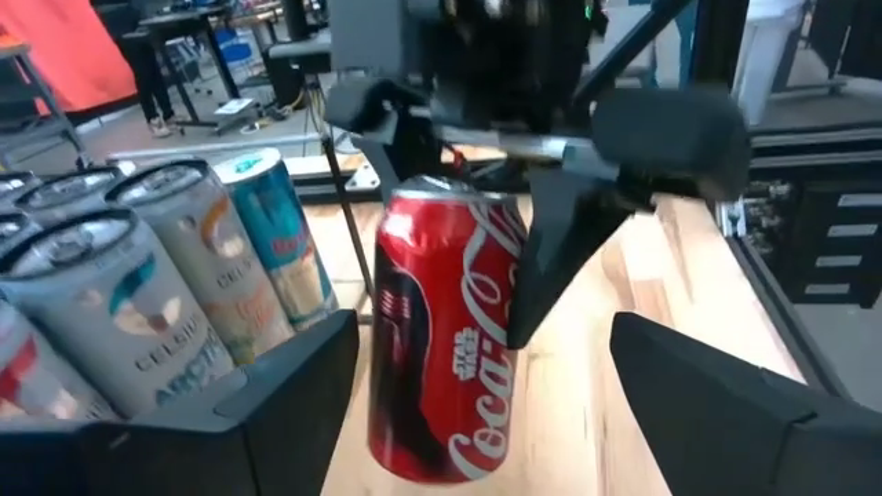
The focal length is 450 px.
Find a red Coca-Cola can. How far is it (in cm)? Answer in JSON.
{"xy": [451, 232], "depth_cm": 16.6}
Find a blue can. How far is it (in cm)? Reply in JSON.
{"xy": [252, 174], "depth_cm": 28.4}
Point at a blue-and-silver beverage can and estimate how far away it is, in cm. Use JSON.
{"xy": [90, 277], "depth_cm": 17.6}
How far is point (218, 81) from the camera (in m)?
4.413
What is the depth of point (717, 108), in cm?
12.1
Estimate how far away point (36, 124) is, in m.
3.659
